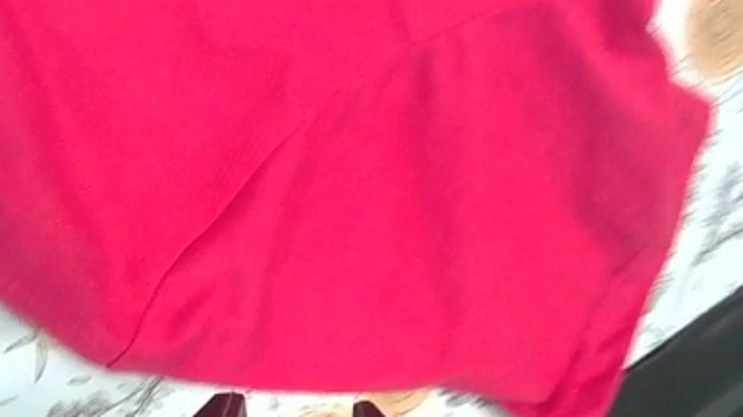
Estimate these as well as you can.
Query: Sideways, where's the crimson-pink t-shirt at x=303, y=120 compared to the fingertips (mm)? Roughly is fine. Number only. Use signs: + is right.
Result: 2
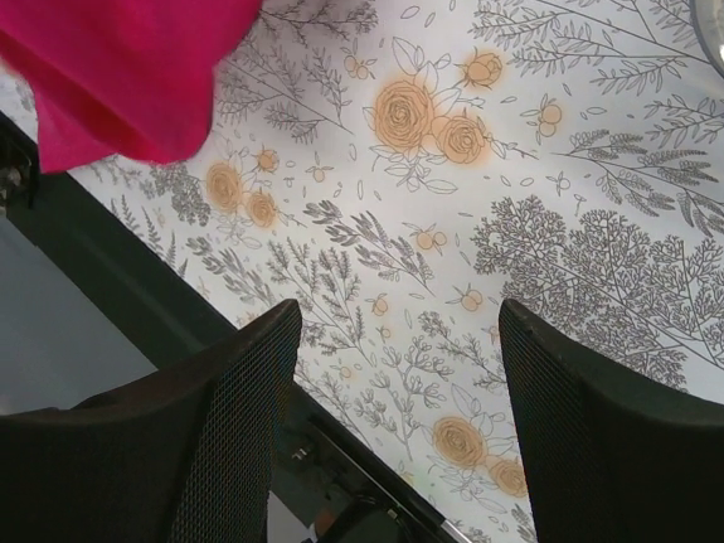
Query: Sideways, where's the floral table cover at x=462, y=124 compared to the fingertips (mm)? Roughly is fine. Number only. Use signs: + is right.
Result: 34
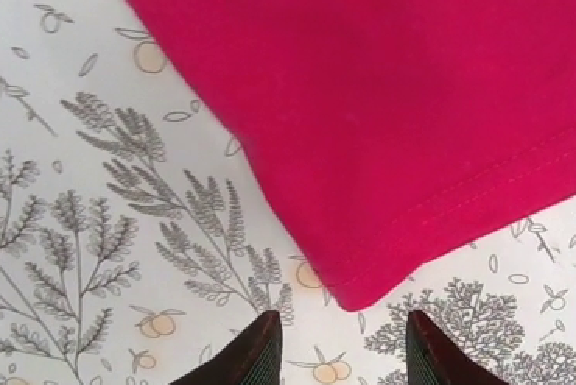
Query: Sideways, where's the pink cloth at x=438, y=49 compared to the fingertips (mm)? Roughly is fine. Number only. Use signs: + is right.
Result: 27
